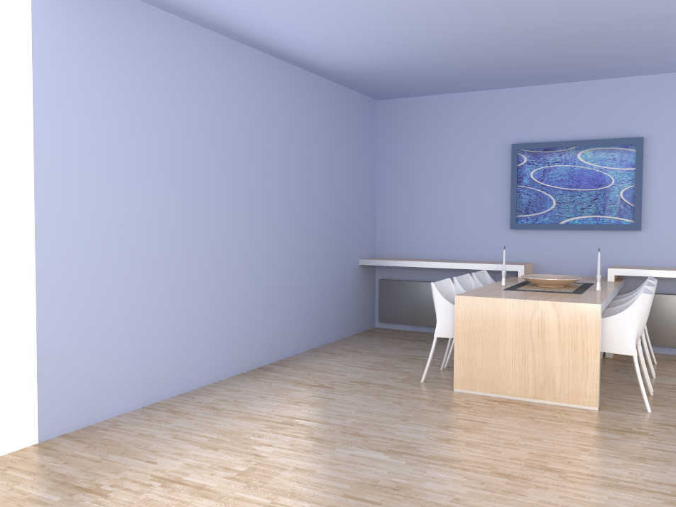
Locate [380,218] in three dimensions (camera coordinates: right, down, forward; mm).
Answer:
(499, -418, 7499)

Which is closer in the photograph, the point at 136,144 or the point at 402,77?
the point at 136,144

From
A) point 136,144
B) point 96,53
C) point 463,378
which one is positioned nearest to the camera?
point 96,53

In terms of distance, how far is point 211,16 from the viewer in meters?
4.45

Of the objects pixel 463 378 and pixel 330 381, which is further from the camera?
pixel 330 381

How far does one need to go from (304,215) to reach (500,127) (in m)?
2.41

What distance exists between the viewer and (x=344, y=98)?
6.71m

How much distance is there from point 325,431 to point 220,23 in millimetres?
2972

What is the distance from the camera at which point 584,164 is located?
250 inches

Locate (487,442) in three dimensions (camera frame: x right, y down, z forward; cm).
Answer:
(85, 108, 362)

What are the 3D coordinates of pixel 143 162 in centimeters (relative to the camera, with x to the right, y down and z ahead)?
(-129, -60, 419)

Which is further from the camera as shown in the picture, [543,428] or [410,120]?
[410,120]

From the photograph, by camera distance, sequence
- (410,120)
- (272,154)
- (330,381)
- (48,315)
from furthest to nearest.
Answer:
(410,120) → (272,154) → (330,381) → (48,315)

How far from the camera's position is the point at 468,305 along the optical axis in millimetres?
4641

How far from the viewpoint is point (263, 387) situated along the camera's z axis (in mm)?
4799

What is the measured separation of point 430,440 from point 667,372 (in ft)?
9.37

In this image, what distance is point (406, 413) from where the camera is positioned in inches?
164

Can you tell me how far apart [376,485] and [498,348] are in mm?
1872

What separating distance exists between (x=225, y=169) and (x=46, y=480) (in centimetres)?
265

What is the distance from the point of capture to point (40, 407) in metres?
3.56

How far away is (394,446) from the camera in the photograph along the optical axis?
3.54 meters

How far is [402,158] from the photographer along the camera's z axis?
733cm

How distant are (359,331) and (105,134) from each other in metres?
4.04
